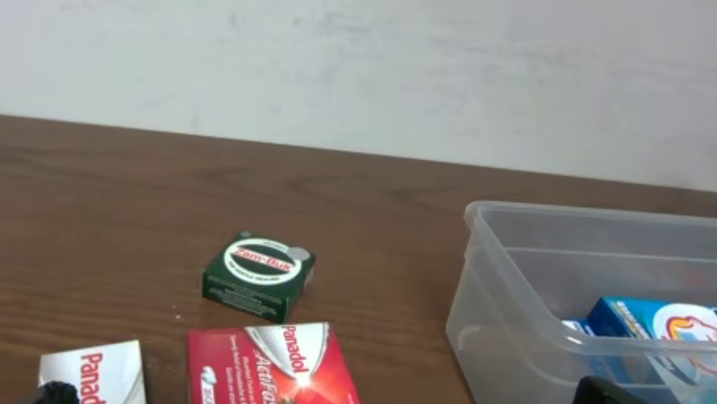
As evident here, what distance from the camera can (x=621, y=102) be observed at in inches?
25.53

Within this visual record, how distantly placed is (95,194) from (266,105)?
21.9 cm

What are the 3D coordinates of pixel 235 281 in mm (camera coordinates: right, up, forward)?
(-85, -54, 345)

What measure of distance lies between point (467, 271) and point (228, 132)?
14.41 inches

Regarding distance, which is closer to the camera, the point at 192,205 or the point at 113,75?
the point at 192,205

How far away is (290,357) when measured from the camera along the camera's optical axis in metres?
0.284

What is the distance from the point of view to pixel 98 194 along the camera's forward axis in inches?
17.74

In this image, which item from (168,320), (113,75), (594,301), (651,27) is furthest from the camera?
(651,27)

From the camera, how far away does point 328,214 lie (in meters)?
0.492

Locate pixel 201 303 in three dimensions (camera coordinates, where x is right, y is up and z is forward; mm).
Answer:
(-111, -72, 353)

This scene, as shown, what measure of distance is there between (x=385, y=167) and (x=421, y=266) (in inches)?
7.69

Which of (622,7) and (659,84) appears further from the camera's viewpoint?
(659,84)

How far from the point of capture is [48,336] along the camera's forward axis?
0.976 ft

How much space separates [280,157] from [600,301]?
1.159ft

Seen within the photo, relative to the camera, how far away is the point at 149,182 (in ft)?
1.589

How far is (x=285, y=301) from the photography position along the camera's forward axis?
34.2 centimetres

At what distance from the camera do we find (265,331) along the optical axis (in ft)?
0.978

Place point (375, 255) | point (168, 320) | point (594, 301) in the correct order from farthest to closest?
point (375, 255), point (594, 301), point (168, 320)

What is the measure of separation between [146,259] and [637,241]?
1.186 ft

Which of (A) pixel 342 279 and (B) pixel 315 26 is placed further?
(B) pixel 315 26

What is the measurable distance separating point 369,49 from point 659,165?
416 millimetres

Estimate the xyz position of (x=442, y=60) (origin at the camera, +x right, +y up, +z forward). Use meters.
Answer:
(0.092, 0.157, 0.593)

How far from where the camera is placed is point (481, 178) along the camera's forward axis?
637 mm
